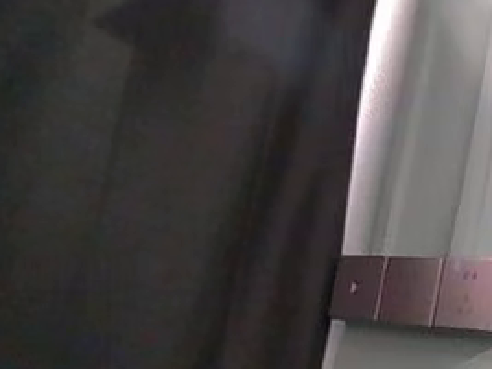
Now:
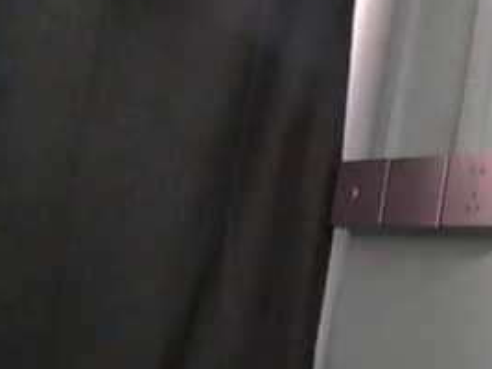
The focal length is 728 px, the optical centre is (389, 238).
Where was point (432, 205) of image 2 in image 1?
[425, 305]
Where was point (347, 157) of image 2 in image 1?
[346, 252]
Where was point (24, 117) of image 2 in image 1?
[42, 211]
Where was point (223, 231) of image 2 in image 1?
[225, 320]
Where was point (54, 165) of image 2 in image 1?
[67, 256]
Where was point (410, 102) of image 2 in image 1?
[408, 200]
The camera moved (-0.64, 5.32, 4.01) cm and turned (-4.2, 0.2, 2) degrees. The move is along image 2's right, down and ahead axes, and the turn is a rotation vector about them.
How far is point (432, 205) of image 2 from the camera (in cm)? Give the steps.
In image 1: (425, 305)
Lens distortion: small
Without the rotation = (425, 305) rotated by (4.2, -0.2, -2) degrees = (424, 250)
Disparity in y = 250 - 205 = 45 px
Pixels from centre = 250 - 238 = 12 px
Depth = (focal length * move down - pixels from centre * move ahead) / disparity = (728 * 5.32 - 12 * 4.01) / 45 = (3872.96 - 48.12) / 45 = 3824.84 / 45 = 85.0 cm
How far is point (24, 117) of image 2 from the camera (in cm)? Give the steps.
In image 1: (42, 211)
Lens distortion: small
Without the rotation = (42, 211) rotated by (4.2, -0.2, -2) degrees = (36, 170)
Disparity in y = 170 - 117 = 53 px
Pixels from centre = 170 - 238 = -68 px
Depth = (focal length * move down - pixels from centre * move ahead) / disparity = (728 * 5.32 - (-68) * 4.01) / 53 = (3872.96 - (-272.68)) / 53 = 4145.64 / 53 = 78.2 cm
